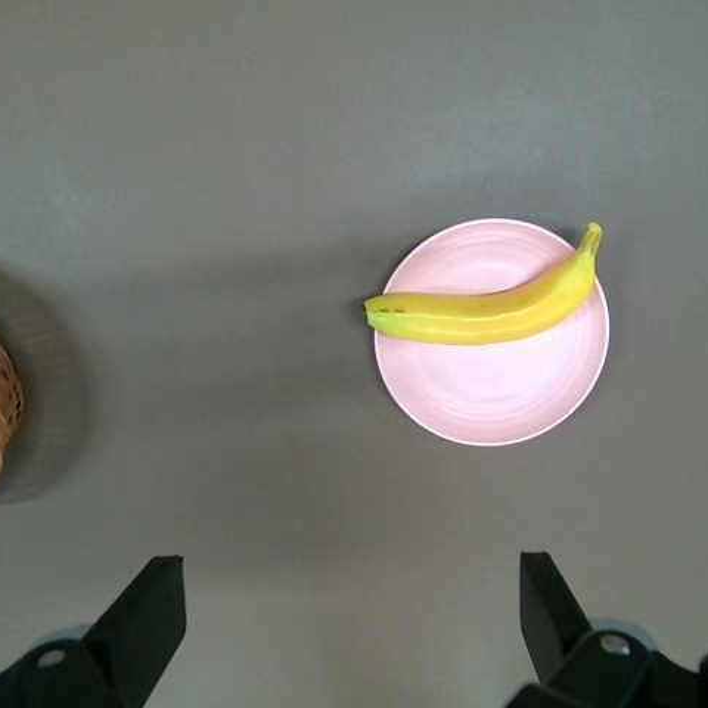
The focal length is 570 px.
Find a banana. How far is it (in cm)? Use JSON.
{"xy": [515, 313], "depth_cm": 45.9}
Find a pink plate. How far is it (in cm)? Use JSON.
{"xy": [490, 394], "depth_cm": 51.7}
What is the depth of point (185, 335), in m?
0.522
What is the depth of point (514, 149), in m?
0.468
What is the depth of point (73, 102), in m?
0.473
